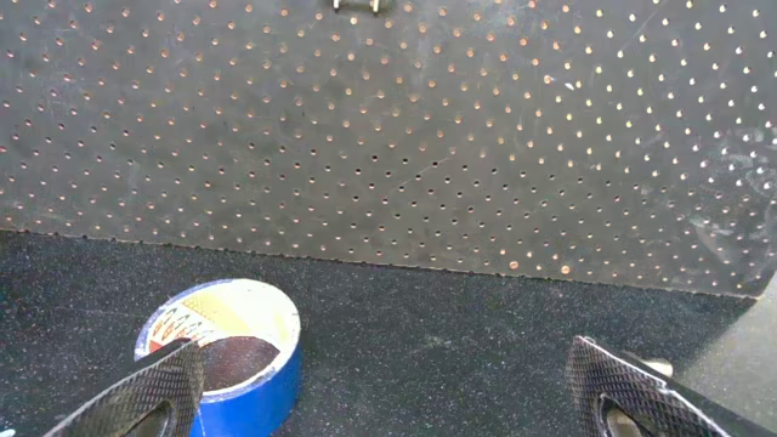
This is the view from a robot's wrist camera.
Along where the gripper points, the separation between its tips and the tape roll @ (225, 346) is 0.130m.
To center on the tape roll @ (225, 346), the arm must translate left.
